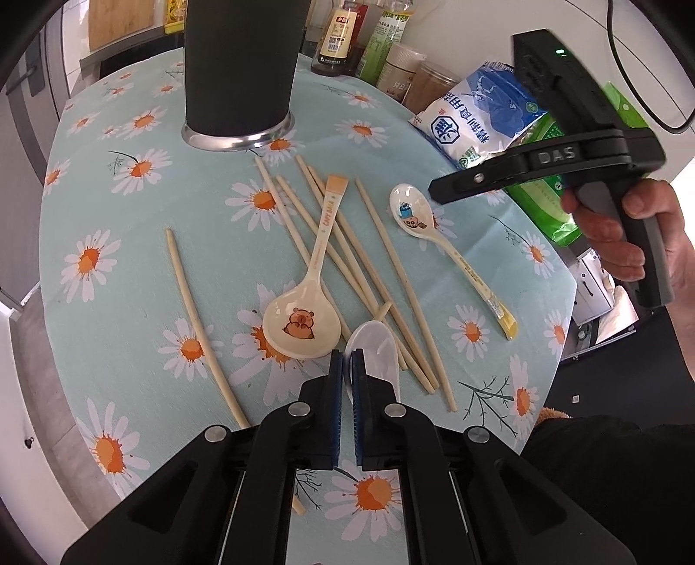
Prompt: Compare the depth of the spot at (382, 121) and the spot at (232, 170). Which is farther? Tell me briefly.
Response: The spot at (382, 121) is deeper.

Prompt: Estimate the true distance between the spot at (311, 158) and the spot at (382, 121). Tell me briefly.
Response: About 142 mm.

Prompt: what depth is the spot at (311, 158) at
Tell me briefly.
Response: It's 220 mm away.

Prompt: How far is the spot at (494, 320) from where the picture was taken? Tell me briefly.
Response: Estimated at 196 mm.

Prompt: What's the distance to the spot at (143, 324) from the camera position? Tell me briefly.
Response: Estimated at 126 mm.

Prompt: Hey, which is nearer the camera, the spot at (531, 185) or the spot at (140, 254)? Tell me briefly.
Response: The spot at (140, 254), I think.

